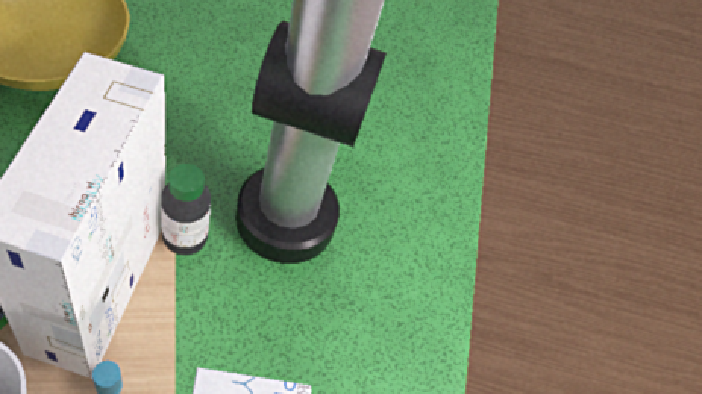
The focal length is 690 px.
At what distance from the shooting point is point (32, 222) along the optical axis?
402mm

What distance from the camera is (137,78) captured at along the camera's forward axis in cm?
48.6

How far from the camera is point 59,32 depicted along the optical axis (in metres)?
0.760

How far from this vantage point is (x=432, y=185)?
0.748 meters

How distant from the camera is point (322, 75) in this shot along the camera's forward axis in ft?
1.555

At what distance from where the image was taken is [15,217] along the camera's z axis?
40.1 cm
